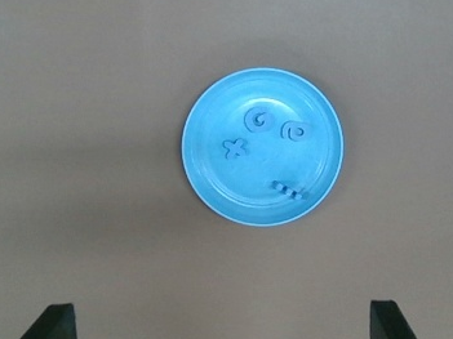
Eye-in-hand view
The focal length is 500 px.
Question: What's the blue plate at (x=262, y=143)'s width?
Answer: 0.197 m

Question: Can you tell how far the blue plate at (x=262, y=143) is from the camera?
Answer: 0.631 m

